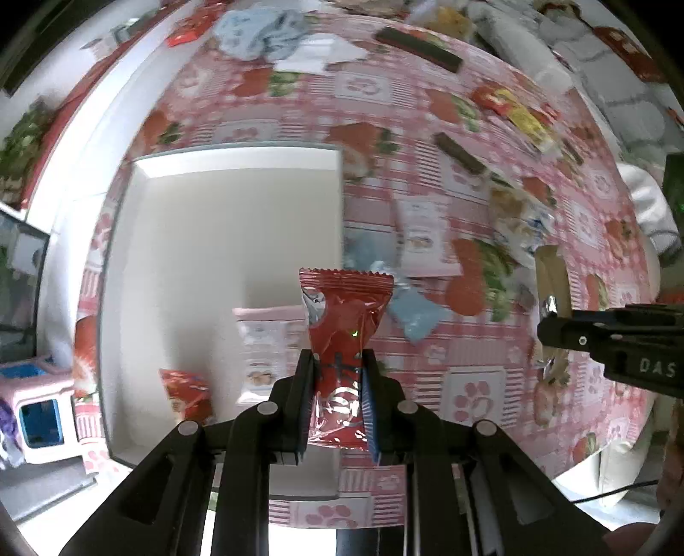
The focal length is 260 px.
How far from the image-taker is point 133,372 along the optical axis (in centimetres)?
18.9

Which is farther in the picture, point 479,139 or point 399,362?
point 479,139

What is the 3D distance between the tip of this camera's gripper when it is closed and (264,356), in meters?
0.080

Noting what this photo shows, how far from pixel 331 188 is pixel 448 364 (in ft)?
0.659

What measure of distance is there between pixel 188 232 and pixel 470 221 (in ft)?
0.952

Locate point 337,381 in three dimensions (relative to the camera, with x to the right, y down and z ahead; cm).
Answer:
(0.0, 3.7, 10.4)

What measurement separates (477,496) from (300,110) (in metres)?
0.354

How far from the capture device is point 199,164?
220mm

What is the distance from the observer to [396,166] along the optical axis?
25.7 centimetres

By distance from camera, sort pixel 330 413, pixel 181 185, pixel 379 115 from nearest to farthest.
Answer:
pixel 330 413
pixel 181 185
pixel 379 115

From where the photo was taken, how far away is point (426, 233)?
0.225m

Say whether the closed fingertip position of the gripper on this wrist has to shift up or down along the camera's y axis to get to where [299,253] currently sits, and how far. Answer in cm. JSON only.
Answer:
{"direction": "up", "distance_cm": 6.7}

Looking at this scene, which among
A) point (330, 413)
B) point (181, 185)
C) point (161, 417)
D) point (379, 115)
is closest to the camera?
point (330, 413)

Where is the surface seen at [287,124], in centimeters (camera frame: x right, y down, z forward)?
(-5.7, -19.2, 25.5)

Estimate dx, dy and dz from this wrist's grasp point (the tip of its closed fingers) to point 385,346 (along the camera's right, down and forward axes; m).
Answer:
(0.042, 0.013, 0.094)

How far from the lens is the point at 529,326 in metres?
0.241

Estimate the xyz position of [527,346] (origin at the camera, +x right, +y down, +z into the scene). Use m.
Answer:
(0.215, 0.063, 0.236)

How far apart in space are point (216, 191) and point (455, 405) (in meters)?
0.314

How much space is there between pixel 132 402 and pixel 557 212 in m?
0.584

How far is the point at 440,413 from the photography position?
0.712 ft

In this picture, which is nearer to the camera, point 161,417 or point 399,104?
point 161,417

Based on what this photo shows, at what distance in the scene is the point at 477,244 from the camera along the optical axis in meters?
0.250

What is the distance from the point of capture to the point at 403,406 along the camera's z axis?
76mm

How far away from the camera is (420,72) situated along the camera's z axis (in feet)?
0.981

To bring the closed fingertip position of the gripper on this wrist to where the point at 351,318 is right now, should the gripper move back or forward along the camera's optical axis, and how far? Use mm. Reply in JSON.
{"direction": "back", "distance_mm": 24}

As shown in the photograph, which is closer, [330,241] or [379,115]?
[330,241]

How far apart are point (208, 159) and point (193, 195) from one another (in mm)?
39
